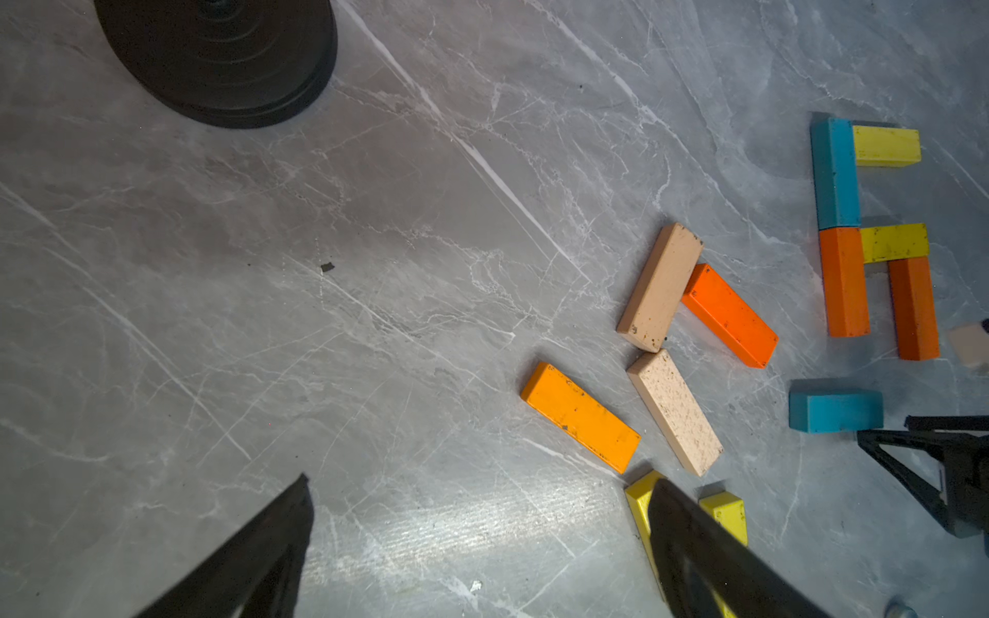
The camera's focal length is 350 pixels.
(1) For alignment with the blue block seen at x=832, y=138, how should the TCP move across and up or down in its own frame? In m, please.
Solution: 0.305 right, then 0.073 up
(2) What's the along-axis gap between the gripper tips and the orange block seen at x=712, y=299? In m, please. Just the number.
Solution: 0.170
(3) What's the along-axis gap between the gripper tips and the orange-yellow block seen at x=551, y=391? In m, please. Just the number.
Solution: 0.113
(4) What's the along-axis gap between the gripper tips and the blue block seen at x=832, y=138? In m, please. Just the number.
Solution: 0.268
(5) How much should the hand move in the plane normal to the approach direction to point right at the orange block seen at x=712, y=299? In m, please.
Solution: 0.172 right, then 0.026 down
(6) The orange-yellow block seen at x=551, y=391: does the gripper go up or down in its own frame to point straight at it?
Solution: down
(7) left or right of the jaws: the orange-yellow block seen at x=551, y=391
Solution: right
